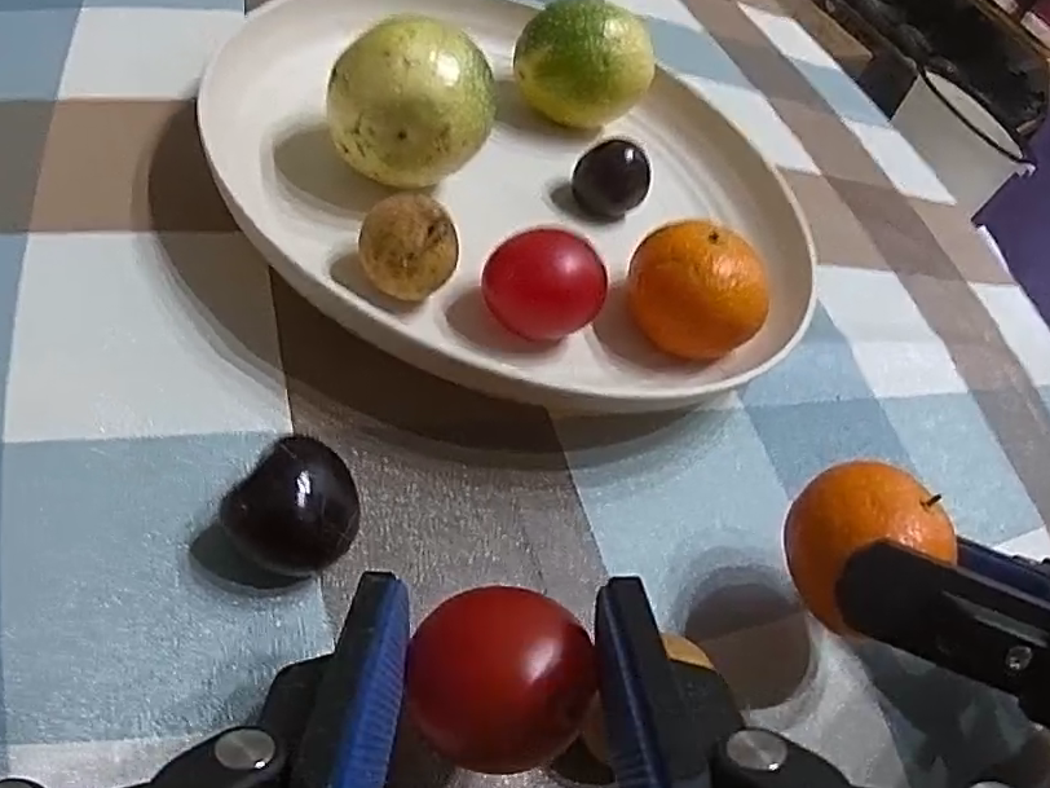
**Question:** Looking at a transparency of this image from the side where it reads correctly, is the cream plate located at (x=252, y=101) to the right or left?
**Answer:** left

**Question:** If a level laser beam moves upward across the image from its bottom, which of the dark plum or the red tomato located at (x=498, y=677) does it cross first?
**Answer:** the red tomato

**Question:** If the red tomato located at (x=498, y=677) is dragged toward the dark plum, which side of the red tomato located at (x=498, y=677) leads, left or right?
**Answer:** left

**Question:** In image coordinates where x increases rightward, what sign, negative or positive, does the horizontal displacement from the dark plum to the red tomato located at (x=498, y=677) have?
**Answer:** positive

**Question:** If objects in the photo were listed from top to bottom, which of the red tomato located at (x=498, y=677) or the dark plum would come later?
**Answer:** the red tomato

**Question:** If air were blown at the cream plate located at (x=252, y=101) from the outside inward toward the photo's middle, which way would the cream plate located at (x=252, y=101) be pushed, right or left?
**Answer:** right

